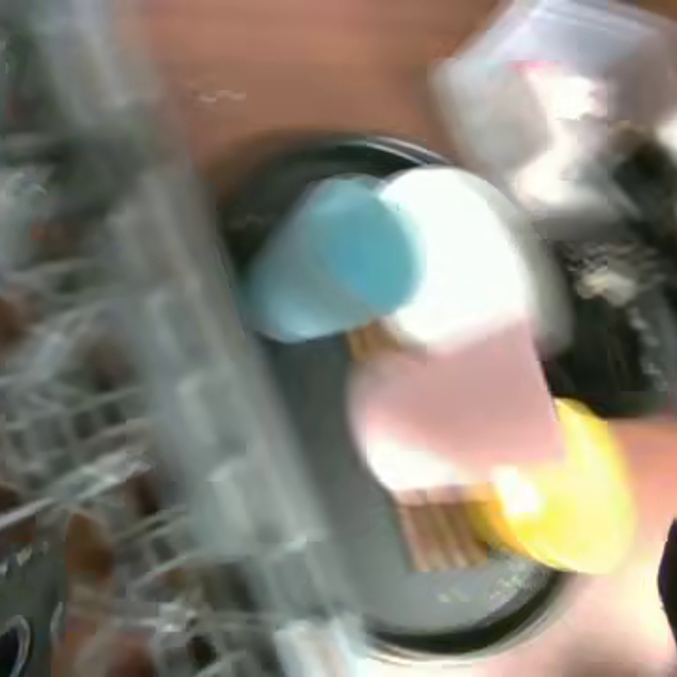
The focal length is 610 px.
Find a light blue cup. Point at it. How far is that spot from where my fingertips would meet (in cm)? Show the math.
Where the fingertips would meet: at (362, 555), depth ≈ 9.5 cm
Light blue cup: at (335, 269), depth ≈ 30.5 cm
Forward = object depth - fingertip depth = 30.5 - 9.5 = 21.0 cm
Right of the fingertips ≈ -1.5 cm
Down from the fingertips ≈ -6.8 cm
Distance = √(forward² + right² + down²) = √(21.0² + (-1.5)² + (-6.8)²) = 22.1 cm
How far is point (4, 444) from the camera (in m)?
0.26
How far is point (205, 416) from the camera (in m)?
0.26
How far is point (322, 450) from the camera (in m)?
0.37
